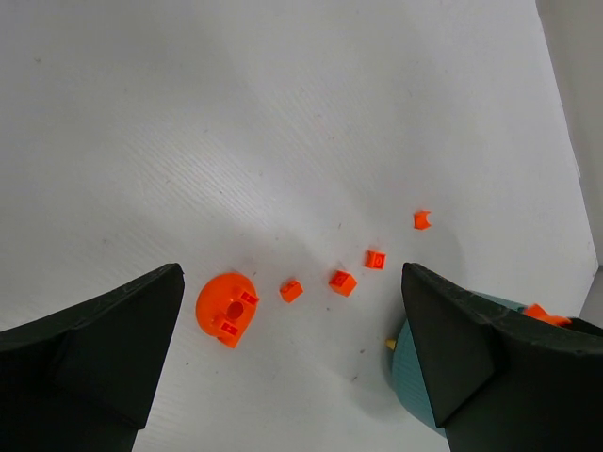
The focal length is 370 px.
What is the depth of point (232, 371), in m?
0.276
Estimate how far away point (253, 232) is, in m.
0.270
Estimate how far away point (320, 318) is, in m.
0.322
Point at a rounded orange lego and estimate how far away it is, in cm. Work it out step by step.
Location: (227, 301)
Edges: (209, 334), (243, 276)
Size in the image = sqrt((243 - 209)^2 + (334 - 276)^2) = 67 px
True size ≈ 4.6 cm
Depth = focal length * true size / size in the image = 370 * 4.6 / 67 = 25.4 cm
